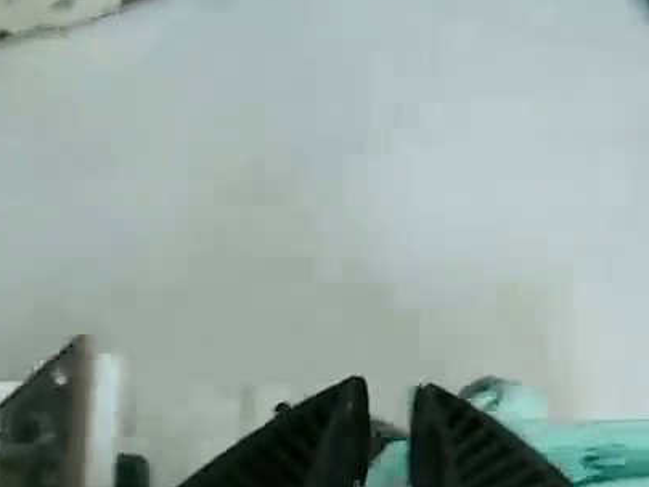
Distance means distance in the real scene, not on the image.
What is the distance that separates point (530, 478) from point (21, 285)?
34.3 centimetres

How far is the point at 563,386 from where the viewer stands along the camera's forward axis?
1.250 ft

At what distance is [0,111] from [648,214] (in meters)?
0.386

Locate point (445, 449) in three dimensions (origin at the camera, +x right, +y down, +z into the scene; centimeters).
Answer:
(1.9, 3.2, 11.1)

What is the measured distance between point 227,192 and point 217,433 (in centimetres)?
13.8

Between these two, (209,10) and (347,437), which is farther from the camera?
(209,10)

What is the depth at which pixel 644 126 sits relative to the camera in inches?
18.18

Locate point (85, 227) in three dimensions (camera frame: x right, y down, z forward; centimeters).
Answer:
(-12.8, -0.8, 40.8)

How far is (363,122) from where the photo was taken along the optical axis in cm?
45.3

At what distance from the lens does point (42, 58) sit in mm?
461

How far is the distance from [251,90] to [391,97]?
0.087 metres

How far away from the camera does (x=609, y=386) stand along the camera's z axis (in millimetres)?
382

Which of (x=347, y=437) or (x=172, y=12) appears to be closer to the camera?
(x=347, y=437)

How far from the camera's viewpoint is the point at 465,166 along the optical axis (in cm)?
44.3

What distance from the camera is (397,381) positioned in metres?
0.378

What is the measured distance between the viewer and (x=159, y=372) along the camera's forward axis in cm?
37.1

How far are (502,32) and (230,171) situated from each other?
21.1cm

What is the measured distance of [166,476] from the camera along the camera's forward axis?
1.140ft

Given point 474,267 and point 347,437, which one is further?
point 474,267

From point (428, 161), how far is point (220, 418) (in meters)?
0.195

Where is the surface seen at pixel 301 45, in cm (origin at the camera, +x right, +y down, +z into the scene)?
(-1.5, -12.7, 47.7)
